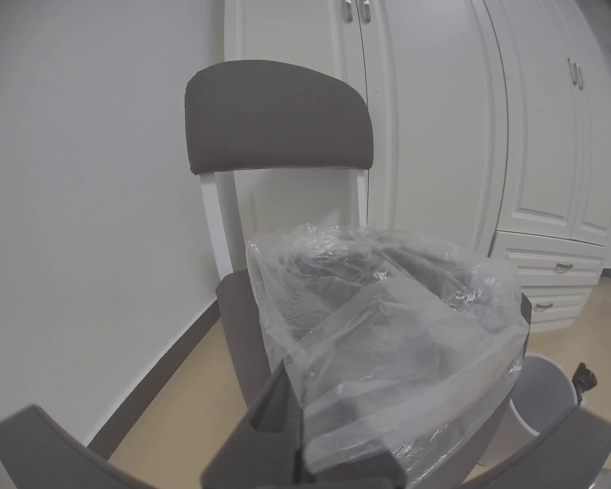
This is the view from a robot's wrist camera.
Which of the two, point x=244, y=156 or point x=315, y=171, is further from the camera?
point x=315, y=171
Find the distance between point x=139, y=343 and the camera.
about 16.9 inches
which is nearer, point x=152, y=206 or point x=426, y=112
point x=426, y=112
